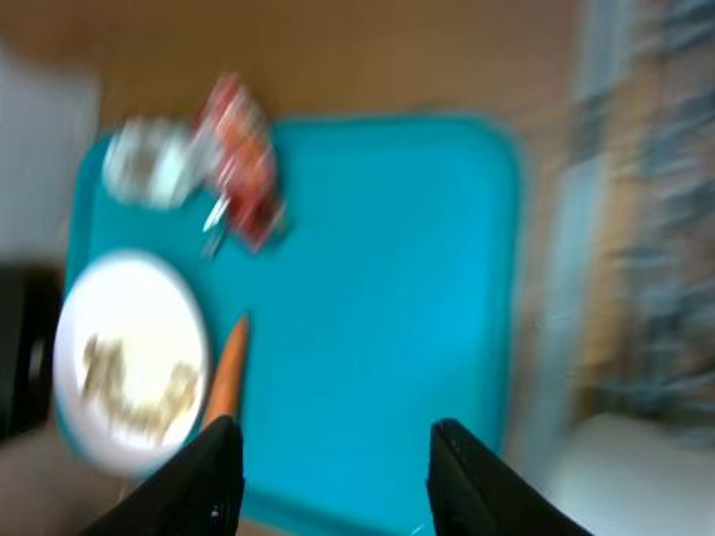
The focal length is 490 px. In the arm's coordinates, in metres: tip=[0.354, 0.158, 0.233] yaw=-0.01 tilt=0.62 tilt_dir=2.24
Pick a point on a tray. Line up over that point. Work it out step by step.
Tray: at (382, 268)
Spot straight below the gripper: (487, 332)
Gap right in the image: about -0.073 m
Gap up in the image: about 0.043 m
Image right, in the arm's axes = (cos(yaw), sin(yaw)) = (cos(-0.01), sin(-0.01)) = (1.000, -0.010)
Image up, in the arm's axes = (-sin(yaw), cos(yaw)) = (0.010, 1.000)
Move = gap right * image right + gap up * image up = -0.073 * (1.000, -0.010) + 0.043 * (0.010, 1.000) = (-0.073, 0.044) m
Target = tip + move = (0.354, 0.158) + (-0.073, 0.044) = (0.281, 0.202) m
Length of the move = sqrt((-0.073)^2 + 0.044^2) = 0.085 m
Lined up before moving (within 0.02 m)? 0.085 >= 0.02, so no
